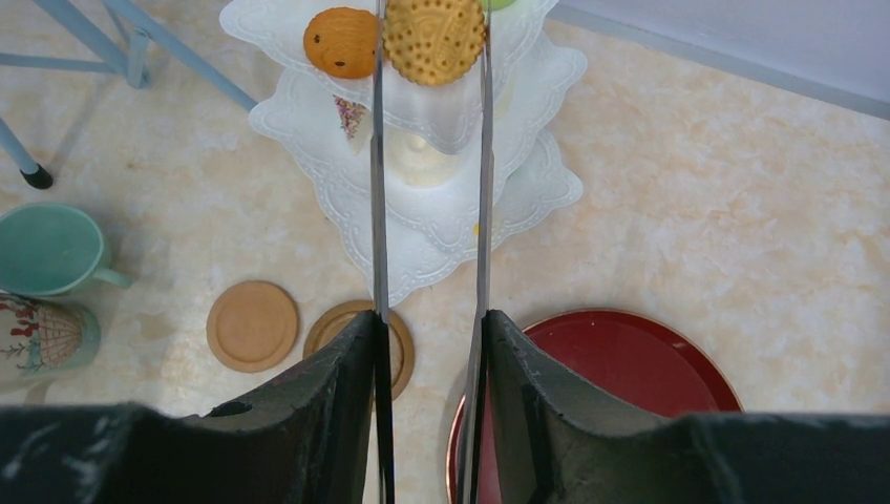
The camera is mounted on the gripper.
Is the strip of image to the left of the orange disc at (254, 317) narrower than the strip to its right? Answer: yes
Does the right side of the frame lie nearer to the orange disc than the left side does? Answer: no
